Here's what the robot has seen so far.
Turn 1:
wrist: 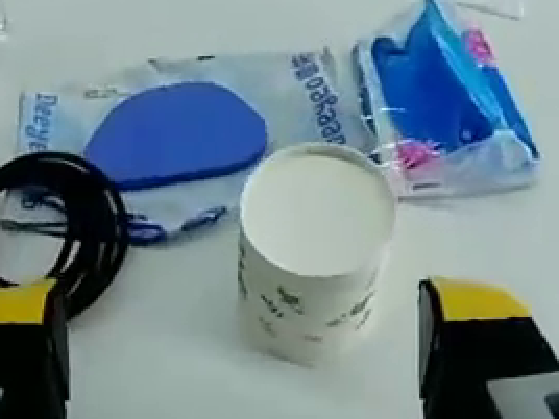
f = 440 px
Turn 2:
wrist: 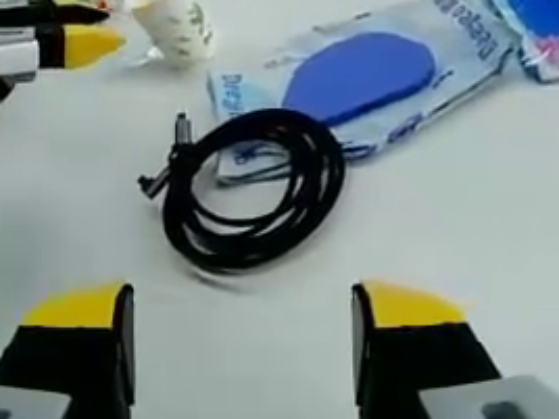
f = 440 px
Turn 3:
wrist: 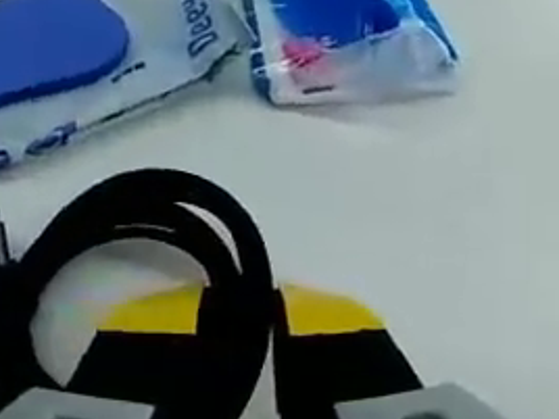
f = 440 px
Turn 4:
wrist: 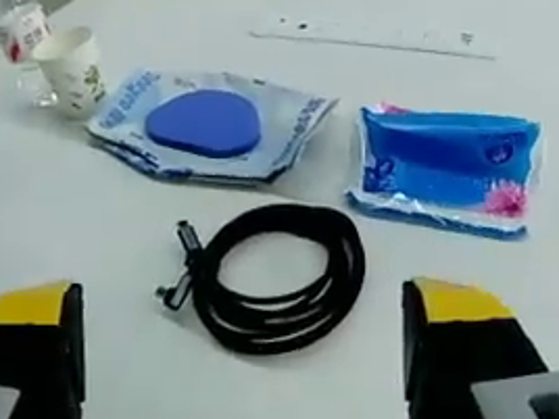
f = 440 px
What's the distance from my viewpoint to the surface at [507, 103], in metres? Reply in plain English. Roughly 0.347m from the viewpoint.
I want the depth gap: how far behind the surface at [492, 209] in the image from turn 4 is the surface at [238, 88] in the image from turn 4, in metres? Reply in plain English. Roughly 0.120m.
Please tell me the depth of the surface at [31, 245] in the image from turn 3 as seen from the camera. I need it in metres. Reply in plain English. Roughly 0.144m.
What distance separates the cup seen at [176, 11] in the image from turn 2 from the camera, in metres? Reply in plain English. It's about 0.346m away.
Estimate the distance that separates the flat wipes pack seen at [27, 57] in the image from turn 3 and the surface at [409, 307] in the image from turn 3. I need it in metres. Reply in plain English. That's roughly 0.201m.
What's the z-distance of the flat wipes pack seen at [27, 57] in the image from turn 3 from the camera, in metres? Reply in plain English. I'd say 0.176m.
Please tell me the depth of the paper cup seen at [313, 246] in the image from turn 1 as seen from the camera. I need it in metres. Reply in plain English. About 0.139m from the camera.
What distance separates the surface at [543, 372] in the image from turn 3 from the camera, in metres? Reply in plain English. I'd estimate 0.154m.
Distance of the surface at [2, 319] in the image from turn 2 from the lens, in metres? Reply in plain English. Approximately 0.286m.
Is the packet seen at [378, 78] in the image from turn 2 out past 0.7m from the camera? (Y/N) N
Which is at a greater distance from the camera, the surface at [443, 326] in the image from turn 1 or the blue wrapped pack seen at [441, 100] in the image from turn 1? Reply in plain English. Looks like the blue wrapped pack seen at [441, 100] in the image from turn 1.
